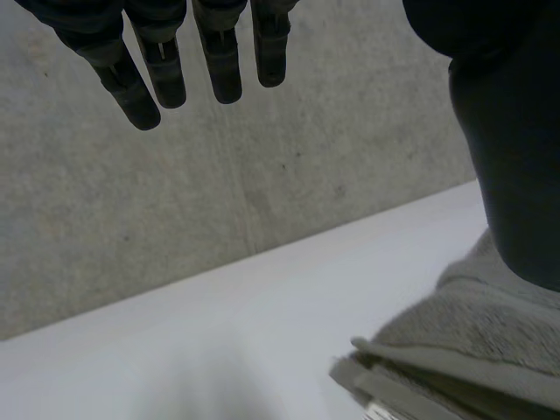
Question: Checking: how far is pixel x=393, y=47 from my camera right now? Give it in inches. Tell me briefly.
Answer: The distance from the camera to pixel x=393, y=47 is 29.1 in.

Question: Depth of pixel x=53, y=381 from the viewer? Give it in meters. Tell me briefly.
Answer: The depth of pixel x=53, y=381 is 0.385 m.

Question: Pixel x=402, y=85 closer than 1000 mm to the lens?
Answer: Yes

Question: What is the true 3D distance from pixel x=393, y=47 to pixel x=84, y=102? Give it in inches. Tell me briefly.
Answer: Measured point to point, pixel x=393, y=47 and pixel x=84, y=102 are 24.3 in apart.

